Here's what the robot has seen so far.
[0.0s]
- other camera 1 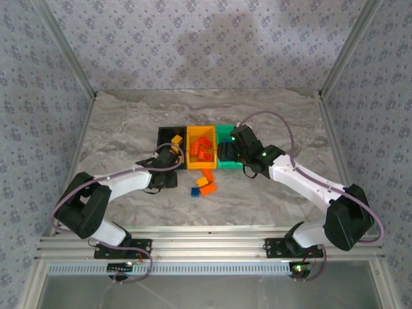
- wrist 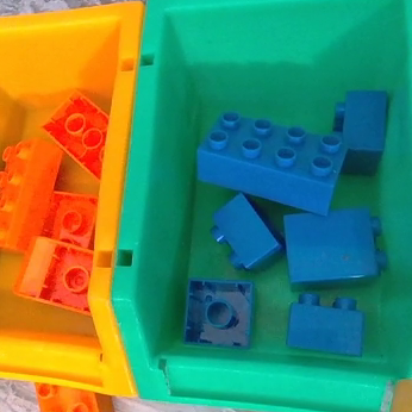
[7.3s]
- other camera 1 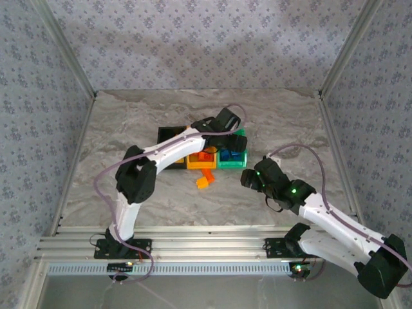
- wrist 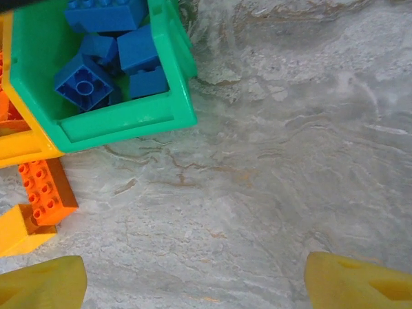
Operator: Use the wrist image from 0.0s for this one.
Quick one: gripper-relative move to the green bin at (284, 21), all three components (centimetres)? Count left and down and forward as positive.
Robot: -4.1, -6.8, 15.4
